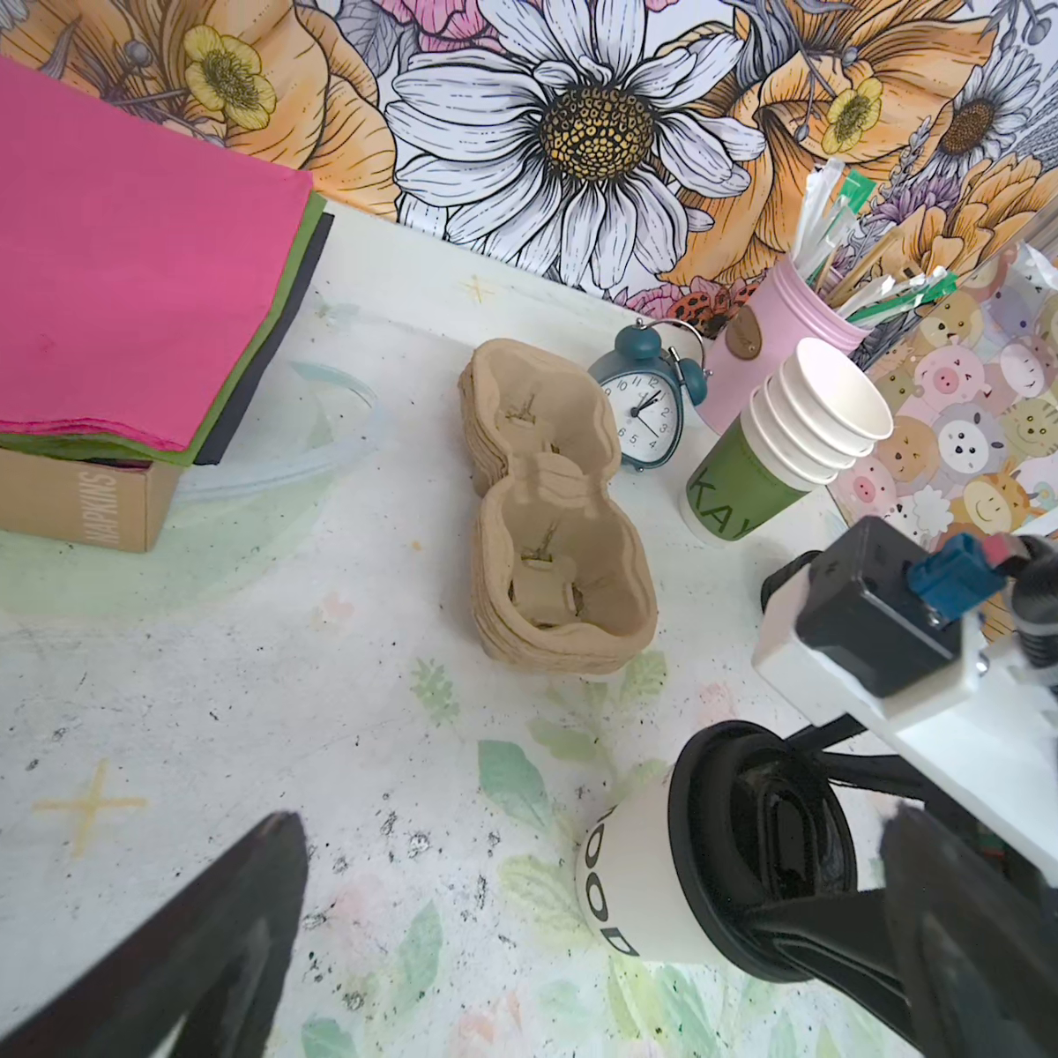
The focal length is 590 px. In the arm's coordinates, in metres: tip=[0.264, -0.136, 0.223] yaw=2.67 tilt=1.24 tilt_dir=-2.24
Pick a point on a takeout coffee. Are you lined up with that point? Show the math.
Takeout coffee: pixel (629, 903)
Spot straight below the gripper: (318, 988)
Offset right in the image: about 0.112 m
Offset up in the image: about 0.028 m
Image right, in the arm's axes = (cos(yaw), sin(yaw)) = (cos(2.67), sin(2.67)) = (-0.891, 0.454)
Image up, in the arm's axes = (-sin(yaw), cos(yaw)) = (-0.454, -0.891)
Move = offset right * image right + offset up * image up = 0.112 * (-0.891, 0.454) + 0.028 * (-0.454, -0.891) = (-0.113, 0.026) m
Goal = tip + move = (0.264, -0.136) + (-0.113, 0.026) = (0.151, -0.110) m
Length of the move = sqrt((-0.113)^2 + 0.026^2) = 0.116 m
Lined up (within 0.02 m)? 0.116 >= 0.02, so no
